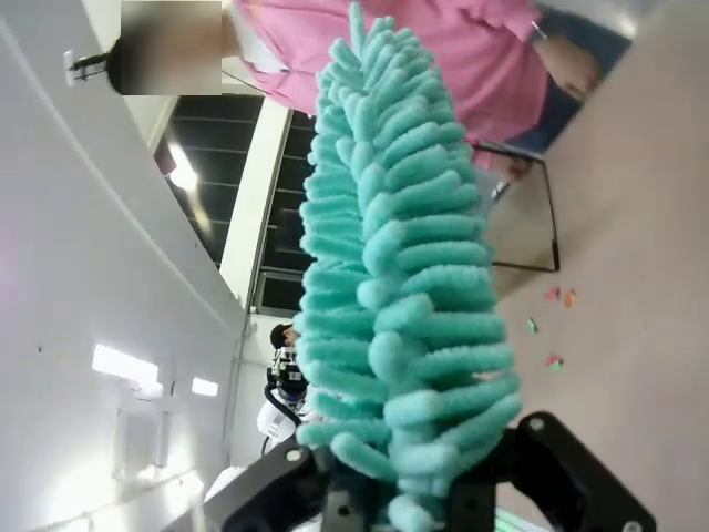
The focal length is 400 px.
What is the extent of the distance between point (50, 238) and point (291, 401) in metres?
1.52

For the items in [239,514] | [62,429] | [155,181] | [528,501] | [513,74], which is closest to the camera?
[239,514]

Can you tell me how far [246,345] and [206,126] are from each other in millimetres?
3343

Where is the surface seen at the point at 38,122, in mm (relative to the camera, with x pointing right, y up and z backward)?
(-1384, 695, -1325)

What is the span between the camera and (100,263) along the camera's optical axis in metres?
2.07

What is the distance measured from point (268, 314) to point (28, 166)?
169.65 inches

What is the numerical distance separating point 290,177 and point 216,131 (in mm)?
1413

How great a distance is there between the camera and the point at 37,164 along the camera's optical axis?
139.7 centimetres

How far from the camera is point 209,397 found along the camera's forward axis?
4276 millimetres

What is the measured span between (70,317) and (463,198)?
233.2 cm

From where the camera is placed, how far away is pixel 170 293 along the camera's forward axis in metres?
3.09

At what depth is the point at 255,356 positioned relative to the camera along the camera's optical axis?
5.32 metres

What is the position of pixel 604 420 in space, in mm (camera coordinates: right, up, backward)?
(300, -167, -387)

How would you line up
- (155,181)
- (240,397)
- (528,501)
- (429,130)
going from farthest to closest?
(240,397), (155,181), (528,501), (429,130)

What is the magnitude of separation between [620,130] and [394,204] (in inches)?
19.02

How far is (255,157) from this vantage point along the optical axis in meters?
5.50

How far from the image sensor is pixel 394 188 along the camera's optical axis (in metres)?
0.11

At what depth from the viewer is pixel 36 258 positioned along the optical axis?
1.51 metres

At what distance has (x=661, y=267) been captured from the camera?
0.33 metres

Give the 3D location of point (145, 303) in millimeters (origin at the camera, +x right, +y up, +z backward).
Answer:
(-1477, -182, -2701)

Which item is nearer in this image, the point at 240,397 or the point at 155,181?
the point at 155,181

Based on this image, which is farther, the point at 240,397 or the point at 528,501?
the point at 240,397

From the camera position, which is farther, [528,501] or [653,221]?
[528,501]
